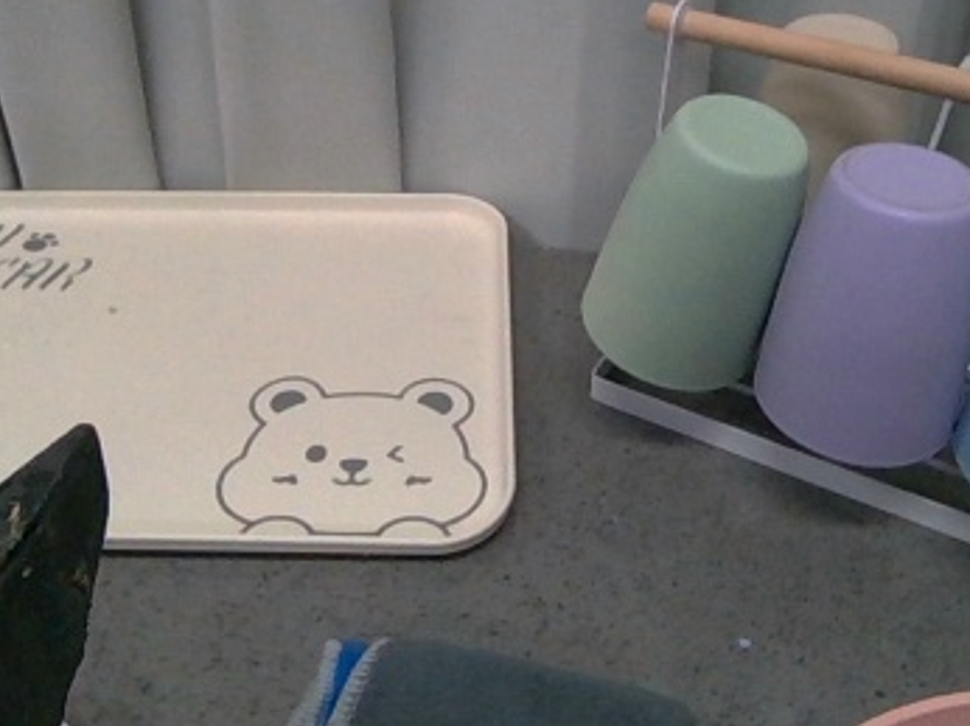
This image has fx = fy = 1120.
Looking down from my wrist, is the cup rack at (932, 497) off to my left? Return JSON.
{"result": false}
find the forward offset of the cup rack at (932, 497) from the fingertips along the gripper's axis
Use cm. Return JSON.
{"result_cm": 25.7}
